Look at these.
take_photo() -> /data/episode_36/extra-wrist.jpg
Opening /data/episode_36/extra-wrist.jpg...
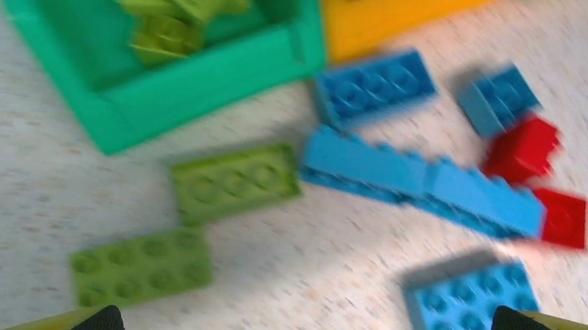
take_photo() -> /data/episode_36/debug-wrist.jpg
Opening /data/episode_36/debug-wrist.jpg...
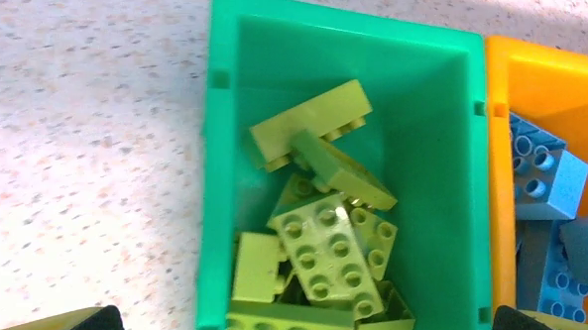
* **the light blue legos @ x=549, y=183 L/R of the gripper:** right
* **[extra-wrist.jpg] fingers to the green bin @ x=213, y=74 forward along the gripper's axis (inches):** 4.6
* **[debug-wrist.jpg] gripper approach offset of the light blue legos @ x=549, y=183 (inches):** 4.2
